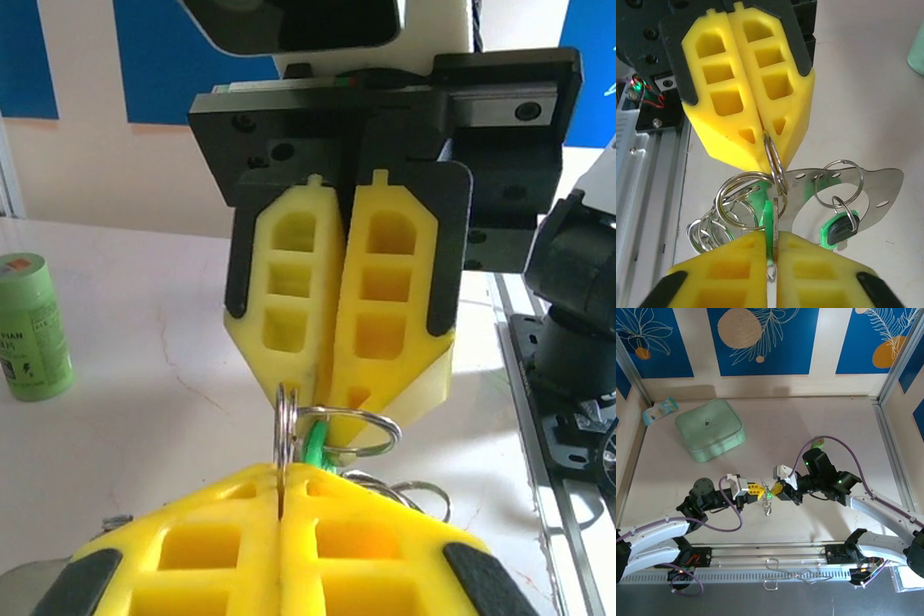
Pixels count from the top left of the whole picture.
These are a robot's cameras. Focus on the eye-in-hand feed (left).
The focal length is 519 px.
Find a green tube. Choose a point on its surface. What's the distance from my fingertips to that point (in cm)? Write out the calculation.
Where the fingertips would meet: pixel (282, 492), depth: about 9.4 cm
Green tube: pixel (24, 325), depth: about 37.1 cm
Ahead = object depth - fingertip depth = 37.1 - 9.4 = 27.7 cm
Right of the fingertips: about -18.2 cm
Down from the fingertips: about -1.6 cm
Total distance = sqrt(ahead^2 + right^2 + down^2) = sqrt(27.7^2 + (-18.2)^2 + (-1.6)^2) = 33.2 cm
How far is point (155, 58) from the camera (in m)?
0.681
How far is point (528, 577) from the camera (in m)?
0.279
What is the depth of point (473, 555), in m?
0.063
